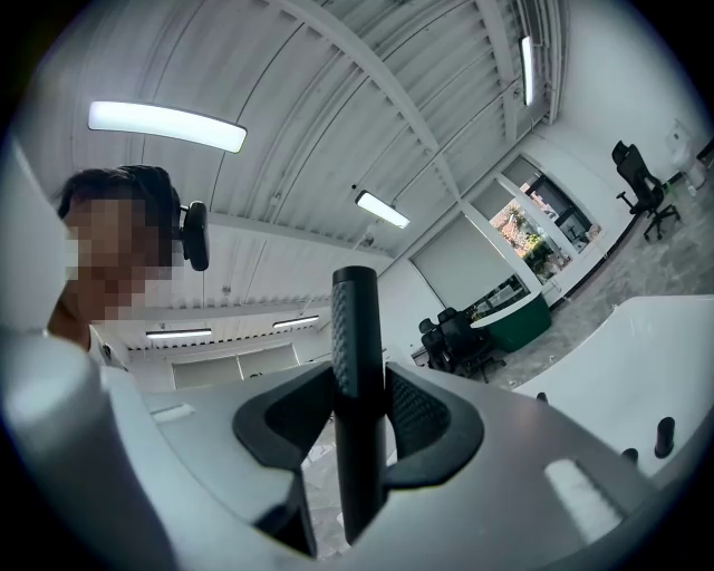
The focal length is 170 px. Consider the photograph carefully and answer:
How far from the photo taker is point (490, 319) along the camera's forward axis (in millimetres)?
2300

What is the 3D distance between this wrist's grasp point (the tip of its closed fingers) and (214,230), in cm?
192.9

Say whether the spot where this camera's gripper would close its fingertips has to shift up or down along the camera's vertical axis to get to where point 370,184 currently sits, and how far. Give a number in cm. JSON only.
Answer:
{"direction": "up", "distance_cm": 132.2}

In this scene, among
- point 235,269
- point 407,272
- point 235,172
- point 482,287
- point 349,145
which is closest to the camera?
point 235,172

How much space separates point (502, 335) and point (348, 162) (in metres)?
3.110

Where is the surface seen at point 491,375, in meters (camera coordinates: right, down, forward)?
(1.765, 1.278, 1.770)

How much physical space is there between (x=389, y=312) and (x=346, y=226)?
240.5 cm

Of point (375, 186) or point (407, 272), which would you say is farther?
point (407, 272)

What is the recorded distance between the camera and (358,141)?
1416 mm

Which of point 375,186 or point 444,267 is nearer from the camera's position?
point 375,186

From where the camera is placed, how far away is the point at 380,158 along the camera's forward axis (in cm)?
170.8

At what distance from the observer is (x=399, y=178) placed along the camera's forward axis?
209.5 cm

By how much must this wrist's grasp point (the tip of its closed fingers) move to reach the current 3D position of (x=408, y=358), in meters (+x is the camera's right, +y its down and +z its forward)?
(1.097, 1.744, 3.533)

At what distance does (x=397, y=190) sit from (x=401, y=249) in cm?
158.7

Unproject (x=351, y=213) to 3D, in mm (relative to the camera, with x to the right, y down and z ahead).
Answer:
(-148, -980, 2281)

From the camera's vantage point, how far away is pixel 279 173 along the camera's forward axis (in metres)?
1.341

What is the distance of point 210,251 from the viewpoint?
61.44 inches

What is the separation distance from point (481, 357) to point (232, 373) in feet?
18.373

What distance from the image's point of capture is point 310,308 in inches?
152.76

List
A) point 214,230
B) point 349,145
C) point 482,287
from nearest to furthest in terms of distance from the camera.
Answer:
point 214,230, point 349,145, point 482,287

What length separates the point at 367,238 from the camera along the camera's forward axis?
2443mm

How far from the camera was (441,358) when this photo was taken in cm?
216.7

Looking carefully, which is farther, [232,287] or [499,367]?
[232,287]

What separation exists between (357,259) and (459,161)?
2579mm

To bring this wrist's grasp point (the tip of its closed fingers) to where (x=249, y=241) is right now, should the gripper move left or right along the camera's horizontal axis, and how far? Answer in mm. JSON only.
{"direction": "left", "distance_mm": 1375}

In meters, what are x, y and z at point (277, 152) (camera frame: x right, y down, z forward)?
(-0.757, -1.156, 1.167)

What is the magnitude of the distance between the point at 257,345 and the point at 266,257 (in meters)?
3.352
